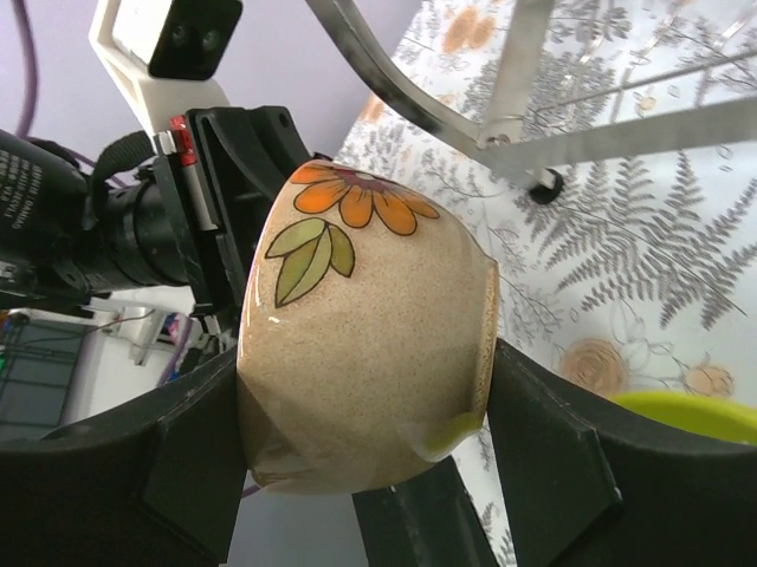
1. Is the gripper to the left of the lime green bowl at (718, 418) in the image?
yes
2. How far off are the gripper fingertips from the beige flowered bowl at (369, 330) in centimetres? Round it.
4
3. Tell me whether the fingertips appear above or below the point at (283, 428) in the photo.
above
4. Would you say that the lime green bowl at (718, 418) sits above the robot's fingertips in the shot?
no
